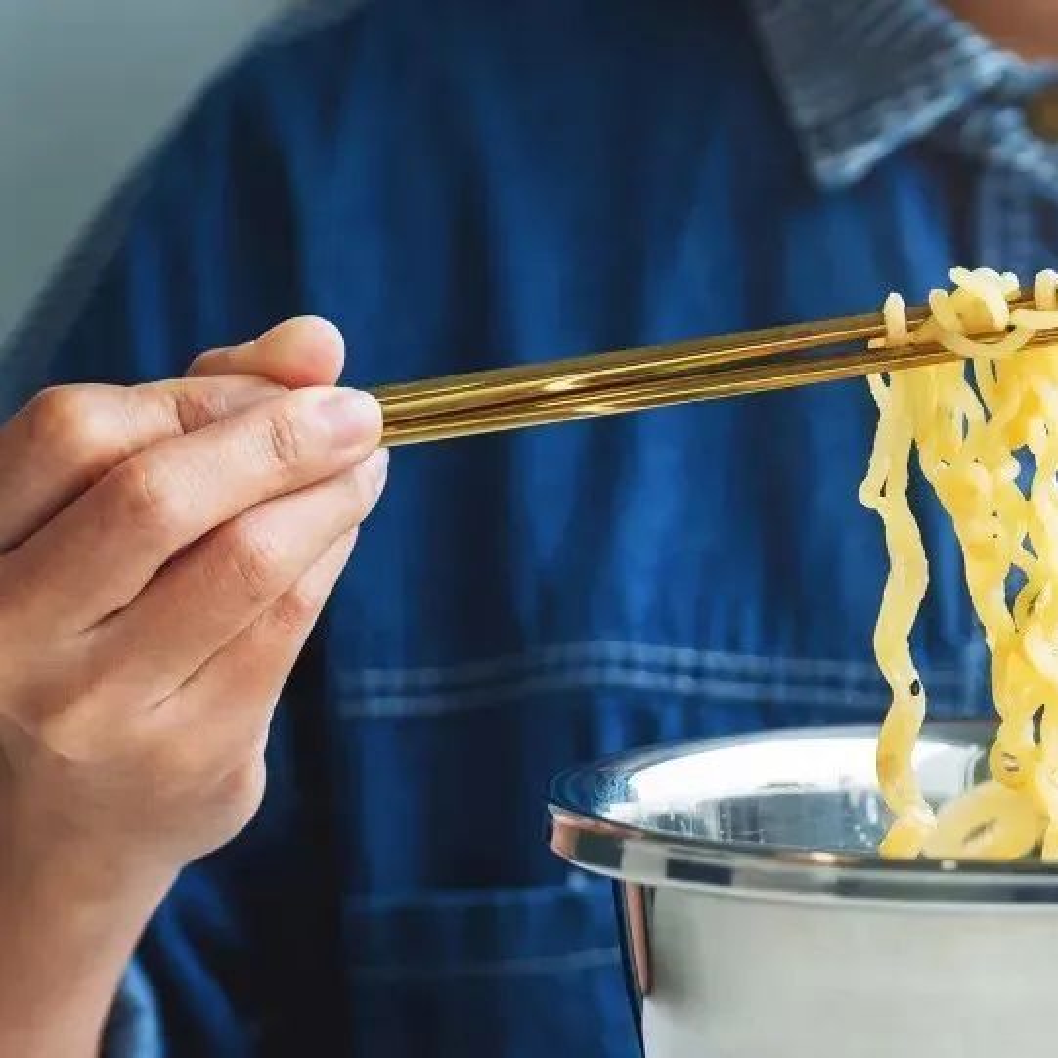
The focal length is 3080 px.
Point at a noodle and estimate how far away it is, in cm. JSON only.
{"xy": [990, 550], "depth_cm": 65.7}
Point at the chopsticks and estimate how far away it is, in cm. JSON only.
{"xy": [681, 376], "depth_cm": 60.7}
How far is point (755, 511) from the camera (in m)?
0.828
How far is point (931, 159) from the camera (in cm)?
83.1
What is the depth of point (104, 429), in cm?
61.5
